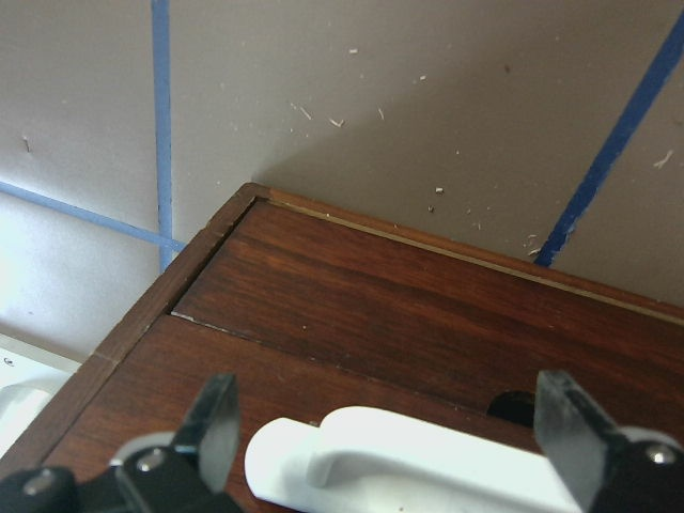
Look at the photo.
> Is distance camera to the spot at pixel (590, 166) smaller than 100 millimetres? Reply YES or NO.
NO
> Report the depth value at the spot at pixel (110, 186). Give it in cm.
Relative to the camera, the spot at pixel (110, 186) sits at a depth of 35.4 centimetres.
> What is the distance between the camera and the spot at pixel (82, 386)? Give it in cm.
The distance between the lens and the spot at pixel (82, 386) is 18.8 centimetres.
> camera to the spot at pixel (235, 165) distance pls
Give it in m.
Relative to the camera, the spot at pixel (235, 165) sits at a depth of 0.324 metres.
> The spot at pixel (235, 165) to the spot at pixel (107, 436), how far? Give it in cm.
A string stretched from the spot at pixel (235, 165) to the spot at pixel (107, 436) would measure 19.3 centimetres.
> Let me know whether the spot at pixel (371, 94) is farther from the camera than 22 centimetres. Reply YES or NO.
YES
